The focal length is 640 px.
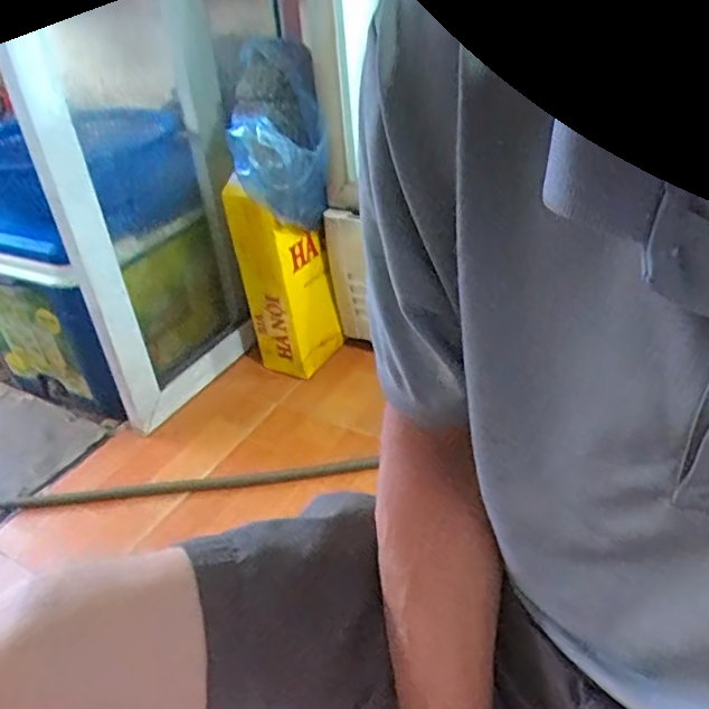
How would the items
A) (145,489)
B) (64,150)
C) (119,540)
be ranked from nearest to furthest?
(64,150) < (119,540) < (145,489)

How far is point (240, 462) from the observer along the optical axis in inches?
45.11

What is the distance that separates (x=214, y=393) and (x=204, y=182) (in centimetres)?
41.2

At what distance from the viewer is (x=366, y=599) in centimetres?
43.3

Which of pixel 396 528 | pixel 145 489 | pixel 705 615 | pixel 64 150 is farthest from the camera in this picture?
pixel 145 489

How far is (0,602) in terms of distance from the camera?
0.916m

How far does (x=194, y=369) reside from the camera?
123.6cm

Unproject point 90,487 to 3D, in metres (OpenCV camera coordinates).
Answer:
(-0.455, 0.228, 1.097)

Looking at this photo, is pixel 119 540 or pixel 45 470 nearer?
pixel 119 540

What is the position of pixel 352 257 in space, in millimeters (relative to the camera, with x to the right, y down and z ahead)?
(-3, -184, 1215)

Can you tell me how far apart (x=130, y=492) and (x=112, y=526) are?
84mm

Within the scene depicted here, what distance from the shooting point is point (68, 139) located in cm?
92.3

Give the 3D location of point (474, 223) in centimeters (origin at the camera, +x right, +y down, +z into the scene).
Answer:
(4.9, -5.4, 26.1)

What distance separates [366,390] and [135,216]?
552mm

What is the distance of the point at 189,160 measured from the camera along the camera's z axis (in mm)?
1265

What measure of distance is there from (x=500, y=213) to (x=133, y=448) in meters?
1.037

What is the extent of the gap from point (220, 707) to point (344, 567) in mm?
112

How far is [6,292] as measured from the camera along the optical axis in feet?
3.557

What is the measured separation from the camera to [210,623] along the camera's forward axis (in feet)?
1.280

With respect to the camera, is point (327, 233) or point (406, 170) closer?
point (406, 170)

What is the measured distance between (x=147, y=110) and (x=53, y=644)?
1016 millimetres

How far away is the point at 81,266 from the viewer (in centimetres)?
97.6

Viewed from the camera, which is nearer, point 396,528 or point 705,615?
point 705,615
